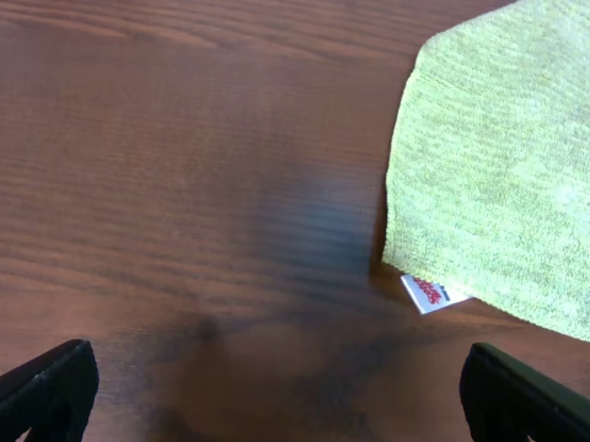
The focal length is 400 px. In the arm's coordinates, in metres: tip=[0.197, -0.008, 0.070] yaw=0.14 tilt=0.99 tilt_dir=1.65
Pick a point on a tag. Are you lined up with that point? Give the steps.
Tag: pixel (429, 295)
Going straight down, the gripper lands at: (253, 402)
Offset right in the image ≈ 0.086 m
Offset up in the image ≈ 0.050 m
Image right, in the arm's axes = (cos(yaw), sin(yaw)) = (cos(0.14), sin(0.14)) = (0.990, 0.140)
Image up, in the arm's axes = (-sin(yaw), cos(yaw)) = (-0.140, 0.990)
Move = offset right × image right + offset up × image up = 0.086 × (0.990, 0.140) + 0.050 × (-0.140, 0.990) = (0.078, 0.062) m
New position = tip + move = (0.197, -0.008) + (0.078, 0.062) = (0.275, 0.054) m
Length of the move = √(0.078² + 0.062²) = 0.100 m
Lined up (within 0.02 m)? 0.100 ≥ 0.02, so no
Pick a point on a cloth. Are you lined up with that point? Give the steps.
Cloth: pixel (527, 170)
Going straight down, the gripper lands at: (253, 402)
Offset right in the image ≈ 0.163 m
Offset up in the image ≈ 0.133 m
Image right, in the arm's axes = (cos(yaw), sin(yaw)) = (cos(0.14), sin(0.14)) = (0.990, 0.140)
Image up, in the arm's axes = (-sin(yaw), cos(yaw)) = (-0.140, 0.990)
Move = offset right × image right + offset up × image up = 0.163 × (0.990, 0.140) + 0.133 × (-0.140, 0.990) = (0.143, 0.154) m
New position = tip + move = (0.197, -0.008) + (0.143, 0.154) = (0.340, 0.146) m
Length of the move = √(0.143² + 0.154²) = 0.210 m
Lined up (within 0.02 m)? 0.210 ≥ 0.02, so no
